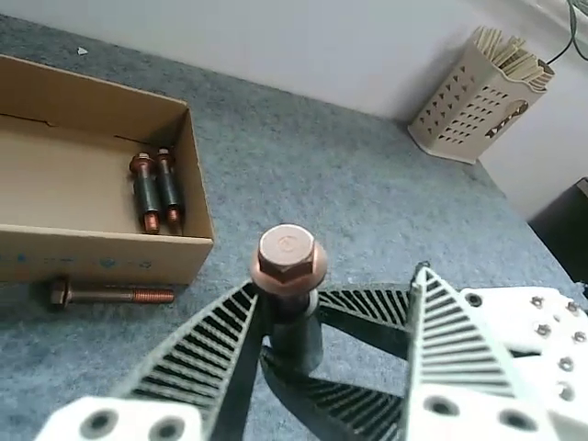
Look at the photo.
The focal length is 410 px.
(1) The spot at pixel (272, 223) is it farther from camera than the spot at pixel (46, 311)? Return JSON.
Solution: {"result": true}
(2) Compute the depth of the copper bolt near (288, 255) in camera coordinates. Use centimetres. Return JSON.
Solution: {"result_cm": 10.7}
(3) How much is the distance from the copper bolt near (288, 255) to the beige perforated holder near (482, 93) (centimetres)? Return JSON.
Solution: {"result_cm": 69.3}
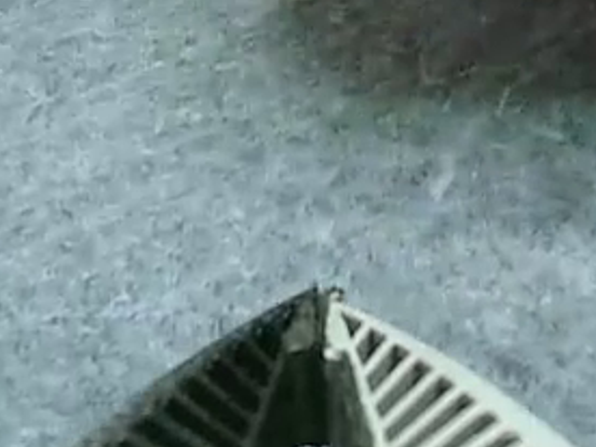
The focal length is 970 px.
(4) The spot at pixel (374, 292) is it farther from camera than the spot at pixel (214, 385)? Return JSON.
Solution: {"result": true}
(5) Compute the depth of the spot at pixel (426, 26) in camera coordinates. Use centimetres. Return JSON.
Solution: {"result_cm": 18.3}
(6) How much is the distance from the spot at pixel (426, 26) to the spot at pixel (573, 335) (centimetres)? Return JSON.
Solution: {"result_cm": 6.4}
